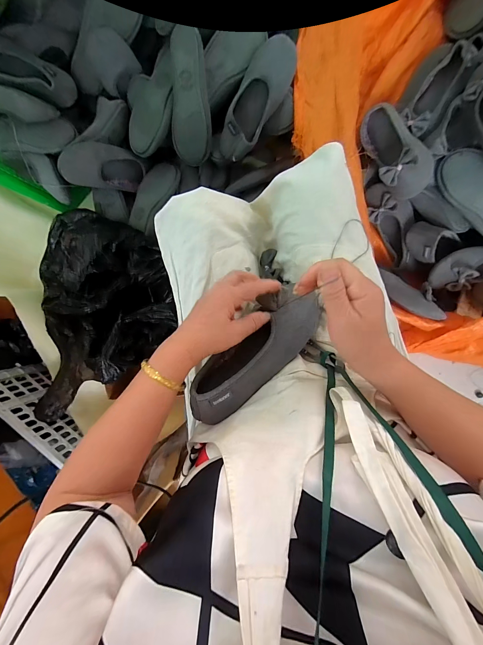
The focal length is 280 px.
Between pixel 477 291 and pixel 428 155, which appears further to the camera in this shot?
pixel 477 291

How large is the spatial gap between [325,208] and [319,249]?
6.0 cm

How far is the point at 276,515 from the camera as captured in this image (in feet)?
0.60

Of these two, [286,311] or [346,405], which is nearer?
[346,405]

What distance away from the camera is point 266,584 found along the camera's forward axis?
0.15m

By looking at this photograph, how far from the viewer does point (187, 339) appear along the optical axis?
32.0 cm

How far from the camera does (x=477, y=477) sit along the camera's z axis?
267mm

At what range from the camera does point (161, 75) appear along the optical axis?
2.108 feet

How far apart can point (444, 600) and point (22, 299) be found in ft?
2.99

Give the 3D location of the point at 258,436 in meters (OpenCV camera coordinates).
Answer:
(0.016, 0.110, 0.267)

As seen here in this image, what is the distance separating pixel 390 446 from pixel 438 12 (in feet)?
3.60

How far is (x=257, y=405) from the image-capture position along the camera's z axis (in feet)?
1.12

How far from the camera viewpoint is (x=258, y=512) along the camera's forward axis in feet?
0.61

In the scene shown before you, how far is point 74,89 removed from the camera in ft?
2.10

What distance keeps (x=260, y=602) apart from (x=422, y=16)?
115.3cm

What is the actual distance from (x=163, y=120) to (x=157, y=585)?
0.81 meters

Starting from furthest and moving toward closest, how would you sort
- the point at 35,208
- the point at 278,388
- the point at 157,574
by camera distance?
the point at 35,208 → the point at 278,388 → the point at 157,574

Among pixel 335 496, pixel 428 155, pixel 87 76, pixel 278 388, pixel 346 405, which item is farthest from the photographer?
pixel 87 76

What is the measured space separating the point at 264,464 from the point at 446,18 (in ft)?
3.74

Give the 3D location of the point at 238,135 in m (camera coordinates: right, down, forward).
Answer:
(-0.008, -0.442, 0.654)

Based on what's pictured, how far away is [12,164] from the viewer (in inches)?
28.57

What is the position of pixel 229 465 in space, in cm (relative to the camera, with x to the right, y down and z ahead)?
(-1.0, 11.7, 22.8)

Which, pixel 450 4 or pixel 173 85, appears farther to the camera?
pixel 450 4
